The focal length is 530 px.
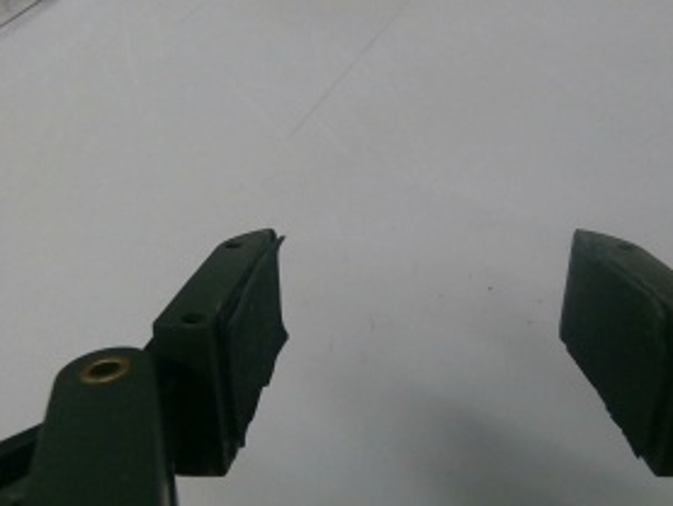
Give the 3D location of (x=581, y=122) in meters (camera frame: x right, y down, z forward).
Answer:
(0.087, -0.046, 0.181)

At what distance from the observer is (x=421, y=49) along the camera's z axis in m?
0.231

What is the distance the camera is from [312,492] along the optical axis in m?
0.127

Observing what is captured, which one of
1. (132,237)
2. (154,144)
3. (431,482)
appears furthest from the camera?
(154,144)

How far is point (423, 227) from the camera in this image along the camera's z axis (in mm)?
168

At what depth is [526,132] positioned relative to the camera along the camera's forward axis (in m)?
0.184

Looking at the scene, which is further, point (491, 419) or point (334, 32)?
point (334, 32)

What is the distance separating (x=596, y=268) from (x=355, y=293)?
84 millimetres

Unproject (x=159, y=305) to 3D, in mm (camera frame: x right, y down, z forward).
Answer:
(-56, 17, 174)

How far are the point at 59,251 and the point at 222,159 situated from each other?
0.068m

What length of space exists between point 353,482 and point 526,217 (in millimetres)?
93

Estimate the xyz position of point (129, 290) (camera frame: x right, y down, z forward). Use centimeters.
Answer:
(-6.8, 1.3, 18.1)

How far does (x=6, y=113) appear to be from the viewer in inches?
10.96

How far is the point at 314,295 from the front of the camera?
0.162 metres

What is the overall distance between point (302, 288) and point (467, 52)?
0.130m

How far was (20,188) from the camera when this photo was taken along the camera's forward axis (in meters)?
0.234

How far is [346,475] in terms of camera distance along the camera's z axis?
0.127 meters

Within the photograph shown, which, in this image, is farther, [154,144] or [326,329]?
[154,144]

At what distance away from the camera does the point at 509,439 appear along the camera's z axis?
0.402ft

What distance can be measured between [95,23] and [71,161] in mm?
131

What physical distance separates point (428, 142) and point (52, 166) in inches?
6.44

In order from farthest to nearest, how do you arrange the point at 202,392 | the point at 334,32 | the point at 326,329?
the point at 334,32
the point at 326,329
the point at 202,392

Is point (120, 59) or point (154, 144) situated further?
point (120, 59)
